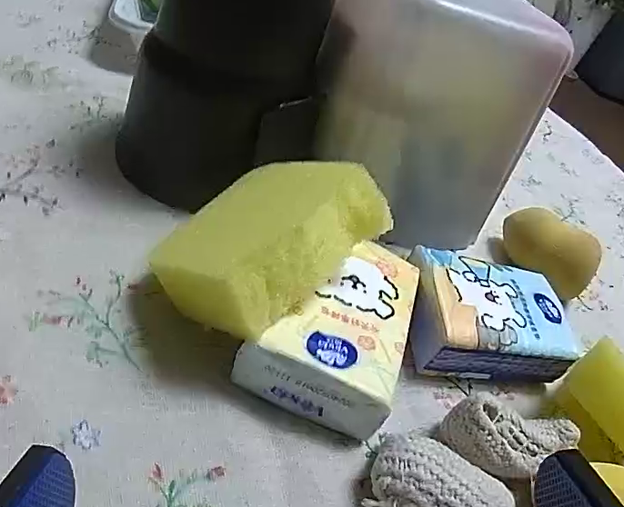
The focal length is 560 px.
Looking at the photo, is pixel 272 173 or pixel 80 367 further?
pixel 272 173

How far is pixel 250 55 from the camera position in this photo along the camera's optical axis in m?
0.204

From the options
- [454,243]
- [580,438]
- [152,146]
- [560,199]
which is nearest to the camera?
[580,438]

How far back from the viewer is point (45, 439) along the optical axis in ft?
0.493

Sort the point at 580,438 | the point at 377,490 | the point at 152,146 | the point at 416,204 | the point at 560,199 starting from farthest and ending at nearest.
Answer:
the point at 560,199 > the point at 416,204 > the point at 152,146 > the point at 580,438 > the point at 377,490

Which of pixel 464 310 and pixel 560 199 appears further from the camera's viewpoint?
pixel 560 199

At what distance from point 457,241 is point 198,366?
0.517 ft

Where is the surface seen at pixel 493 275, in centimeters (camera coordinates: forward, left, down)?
(24.0, -8.0, 0.9)

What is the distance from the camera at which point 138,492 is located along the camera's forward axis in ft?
0.491

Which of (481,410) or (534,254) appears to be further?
(534,254)

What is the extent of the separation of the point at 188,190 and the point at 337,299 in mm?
85

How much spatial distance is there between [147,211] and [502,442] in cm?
17.0

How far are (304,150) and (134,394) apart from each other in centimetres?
12.9

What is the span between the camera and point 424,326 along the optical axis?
8.65 inches

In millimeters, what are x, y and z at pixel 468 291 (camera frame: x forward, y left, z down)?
(224, -64, 15)

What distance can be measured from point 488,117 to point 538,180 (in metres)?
0.180

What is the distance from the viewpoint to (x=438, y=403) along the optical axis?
0.697ft

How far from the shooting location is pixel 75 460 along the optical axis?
150mm

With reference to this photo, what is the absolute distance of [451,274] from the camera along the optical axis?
228mm

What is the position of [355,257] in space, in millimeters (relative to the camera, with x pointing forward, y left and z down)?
(215, -17, 1)

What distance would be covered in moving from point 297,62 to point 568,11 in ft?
8.293

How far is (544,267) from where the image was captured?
0.280 meters

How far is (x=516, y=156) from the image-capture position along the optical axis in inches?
10.13
